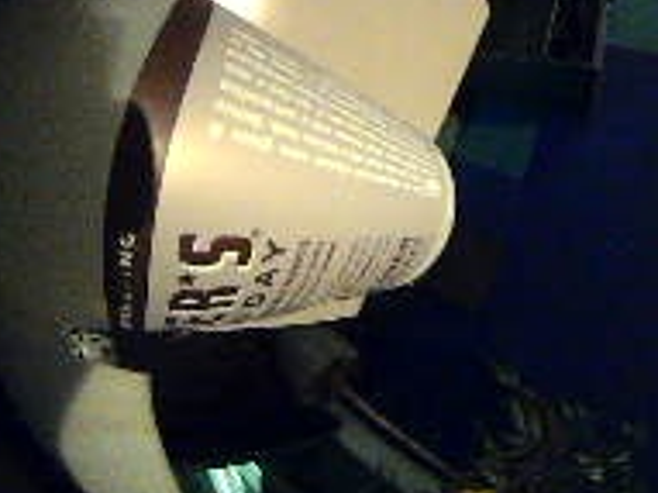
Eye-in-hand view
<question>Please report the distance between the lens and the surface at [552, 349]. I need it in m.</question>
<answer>1.017 meters</answer>
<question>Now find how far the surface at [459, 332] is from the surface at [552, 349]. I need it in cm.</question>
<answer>53.6 centimeters</answer>
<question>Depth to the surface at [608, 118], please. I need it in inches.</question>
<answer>25.7 inches</answer>
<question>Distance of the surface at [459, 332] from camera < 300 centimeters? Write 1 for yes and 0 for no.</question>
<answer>1</answer>
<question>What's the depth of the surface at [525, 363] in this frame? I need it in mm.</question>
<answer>1134 millimeters</answer>
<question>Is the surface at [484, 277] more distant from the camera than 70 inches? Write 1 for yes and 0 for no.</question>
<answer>0</answer>
